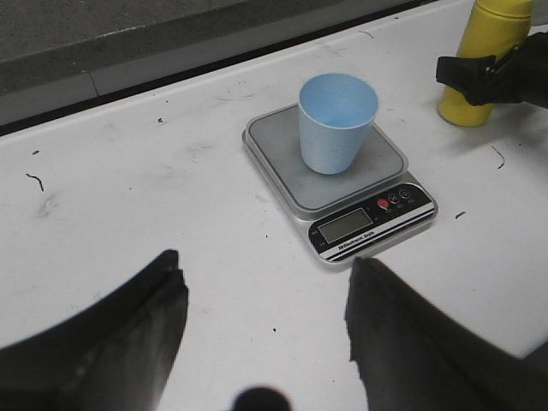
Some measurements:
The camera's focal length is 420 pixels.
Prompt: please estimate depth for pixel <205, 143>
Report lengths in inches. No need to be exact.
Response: 20 inches

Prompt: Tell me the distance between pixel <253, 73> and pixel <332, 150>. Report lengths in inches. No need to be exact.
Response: 10 inches

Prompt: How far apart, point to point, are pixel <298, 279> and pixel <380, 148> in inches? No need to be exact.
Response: 7 inches

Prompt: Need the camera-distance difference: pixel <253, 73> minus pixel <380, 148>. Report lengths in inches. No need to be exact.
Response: 5 inches

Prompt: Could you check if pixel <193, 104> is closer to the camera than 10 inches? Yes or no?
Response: no

